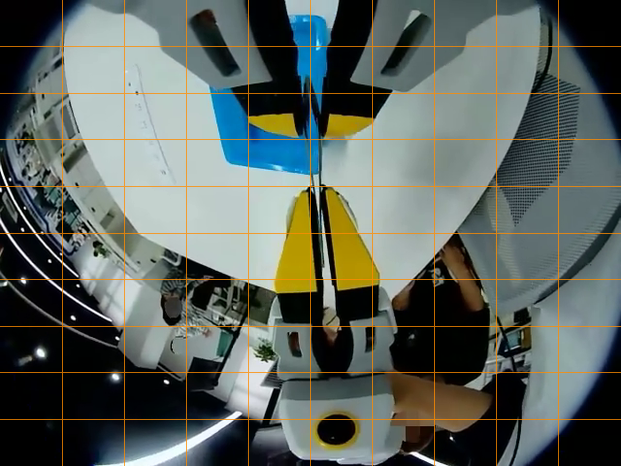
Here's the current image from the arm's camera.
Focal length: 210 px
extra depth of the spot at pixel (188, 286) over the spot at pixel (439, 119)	1596 mm
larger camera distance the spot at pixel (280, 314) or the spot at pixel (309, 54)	the spot at pixel (309, 54)
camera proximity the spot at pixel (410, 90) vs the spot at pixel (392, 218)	the spot at pixel (410, 90)
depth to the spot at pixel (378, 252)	374 mm
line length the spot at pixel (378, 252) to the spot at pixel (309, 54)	341 mm
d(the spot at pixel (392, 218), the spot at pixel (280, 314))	250 mm
